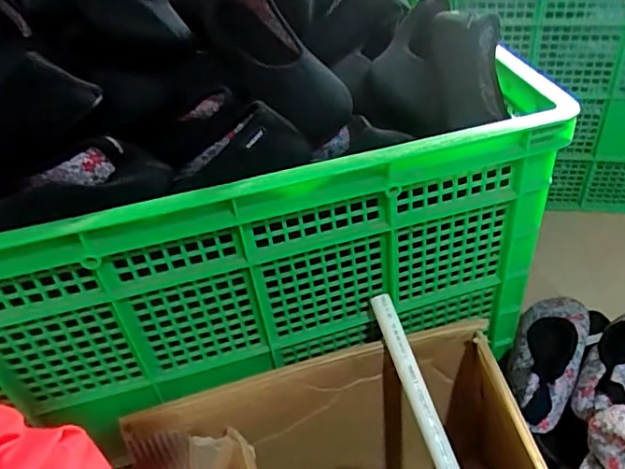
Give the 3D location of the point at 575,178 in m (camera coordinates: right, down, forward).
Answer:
(0.588, -0.124, 1.193)

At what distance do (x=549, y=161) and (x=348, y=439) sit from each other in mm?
433

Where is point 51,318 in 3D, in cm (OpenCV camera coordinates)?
(-26.3, 8.5, 56.8)

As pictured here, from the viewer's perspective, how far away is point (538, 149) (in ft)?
1.912

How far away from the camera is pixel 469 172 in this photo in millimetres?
583

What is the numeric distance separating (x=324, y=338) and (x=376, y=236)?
165mm

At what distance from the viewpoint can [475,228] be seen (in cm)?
64.5

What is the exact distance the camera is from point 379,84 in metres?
0.655

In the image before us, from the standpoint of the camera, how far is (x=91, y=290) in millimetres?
556

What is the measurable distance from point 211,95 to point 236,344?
28.9 cm

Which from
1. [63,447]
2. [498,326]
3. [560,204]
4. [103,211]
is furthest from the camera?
[560,204]

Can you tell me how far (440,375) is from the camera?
705 millimetres

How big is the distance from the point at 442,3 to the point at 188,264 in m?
0.526

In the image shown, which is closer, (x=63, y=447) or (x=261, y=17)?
(x=63, y=447)

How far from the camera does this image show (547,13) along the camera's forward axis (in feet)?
3.262

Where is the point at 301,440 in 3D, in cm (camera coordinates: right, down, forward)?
(-1.4, 26.5, 70.6)

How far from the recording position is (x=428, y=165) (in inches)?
21.99

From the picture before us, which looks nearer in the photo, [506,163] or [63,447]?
[63,447]

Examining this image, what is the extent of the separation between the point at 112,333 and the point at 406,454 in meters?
0.399

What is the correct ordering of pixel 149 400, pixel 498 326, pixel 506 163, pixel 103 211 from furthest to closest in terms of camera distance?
pixel 498 326, pixel 149 400, pixel 506 163, pixel 103 211

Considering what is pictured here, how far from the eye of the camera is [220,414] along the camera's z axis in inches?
24.95

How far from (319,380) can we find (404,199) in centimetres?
24.3

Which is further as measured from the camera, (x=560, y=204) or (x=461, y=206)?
(x=560, y=204)
